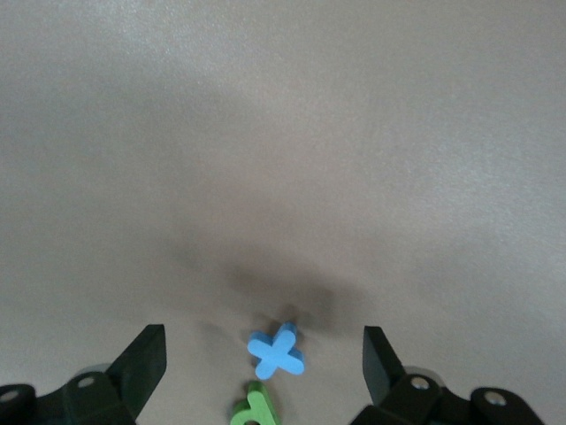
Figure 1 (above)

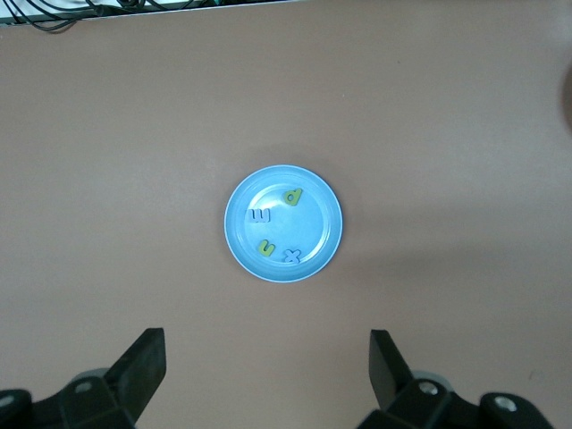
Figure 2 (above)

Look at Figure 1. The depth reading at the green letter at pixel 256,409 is seventeen centimetres.
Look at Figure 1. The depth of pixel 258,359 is seventeen centimetres.
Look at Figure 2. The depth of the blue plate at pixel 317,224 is sixty centimetres.
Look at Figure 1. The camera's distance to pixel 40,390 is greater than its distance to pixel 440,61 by four centimetres.
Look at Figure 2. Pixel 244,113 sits sixty centimetres from the camera.
